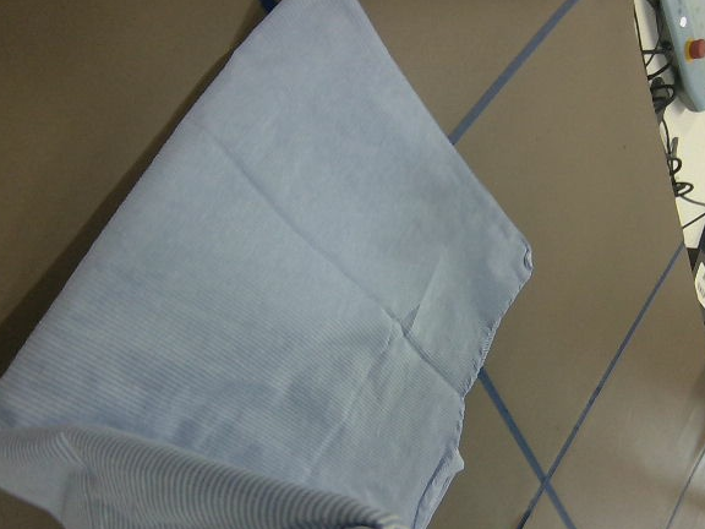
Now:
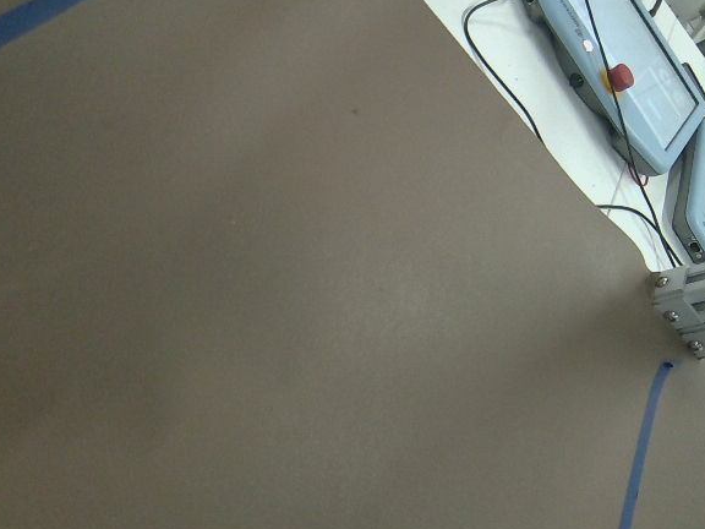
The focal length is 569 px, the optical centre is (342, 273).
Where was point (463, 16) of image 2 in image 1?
out of view
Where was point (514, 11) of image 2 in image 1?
out of view
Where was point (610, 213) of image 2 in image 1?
out of view
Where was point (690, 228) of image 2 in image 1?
out of view
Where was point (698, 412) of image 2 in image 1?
[600, 31]
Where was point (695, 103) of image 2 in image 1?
out of view
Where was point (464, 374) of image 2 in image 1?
out of view
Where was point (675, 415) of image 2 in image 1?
[584, 20]
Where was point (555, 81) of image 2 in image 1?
out of view
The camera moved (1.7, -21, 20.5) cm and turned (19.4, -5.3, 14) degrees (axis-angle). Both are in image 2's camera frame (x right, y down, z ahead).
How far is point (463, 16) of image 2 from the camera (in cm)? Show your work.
Same point in image 1: out of view, so can't triangulate
Estimated depth ≈ 58.7 cm
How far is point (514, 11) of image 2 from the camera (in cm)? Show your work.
Same point in image 1: out of view, so can't triangulate
Estimated depth ≈ 64.3 cm
